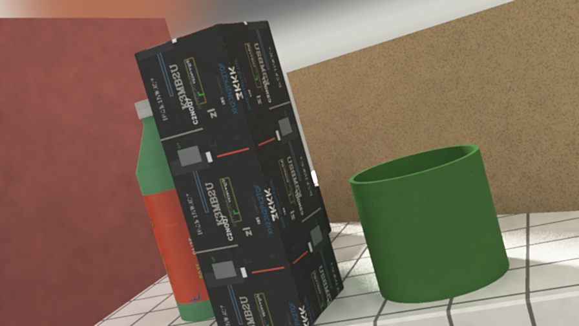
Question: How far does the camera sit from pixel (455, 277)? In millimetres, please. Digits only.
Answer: 434

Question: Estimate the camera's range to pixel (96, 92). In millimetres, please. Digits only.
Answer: 1081

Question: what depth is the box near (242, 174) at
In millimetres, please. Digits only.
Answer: 449

